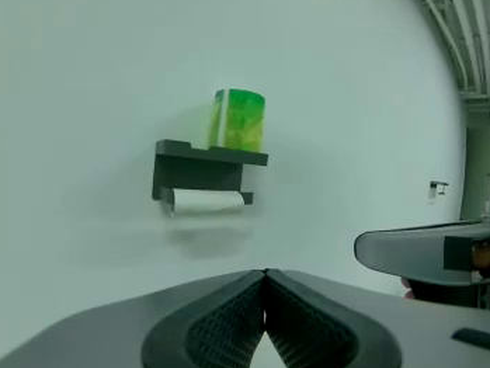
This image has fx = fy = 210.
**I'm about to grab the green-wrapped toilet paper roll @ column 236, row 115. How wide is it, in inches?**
3.2 in

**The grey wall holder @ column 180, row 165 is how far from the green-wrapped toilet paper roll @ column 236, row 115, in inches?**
5.3 in

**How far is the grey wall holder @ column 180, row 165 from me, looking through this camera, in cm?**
35.7 cm

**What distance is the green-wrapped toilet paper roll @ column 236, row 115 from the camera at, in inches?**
12.6 in

